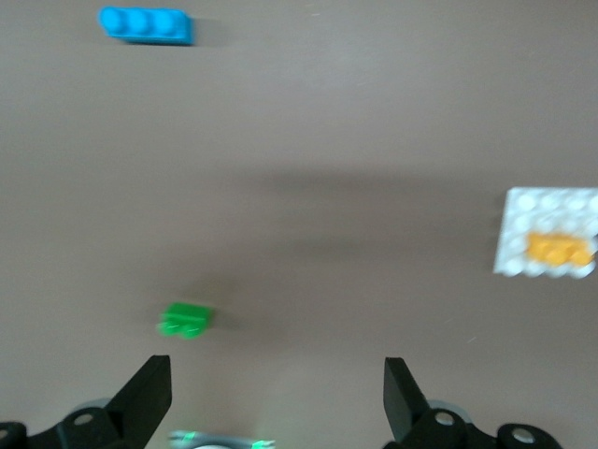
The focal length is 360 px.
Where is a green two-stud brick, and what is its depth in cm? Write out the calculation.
Pixel: (186, 321)
Opposite edges: (161, 317), (209, 324)
Size in pixels = sqrt((209 - 161)**2 + (324 - 317)**2) = 49 px
Physical size ~ 7.6 cm
Distance from the camera = focal length * physical size / size in pixels = 360 * 7.6 / 49 = 55.8 cm
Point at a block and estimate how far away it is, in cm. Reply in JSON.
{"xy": [558, 249], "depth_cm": 47.1}
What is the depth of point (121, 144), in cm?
52.1
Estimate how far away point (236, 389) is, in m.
0.649
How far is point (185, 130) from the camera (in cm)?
50.9
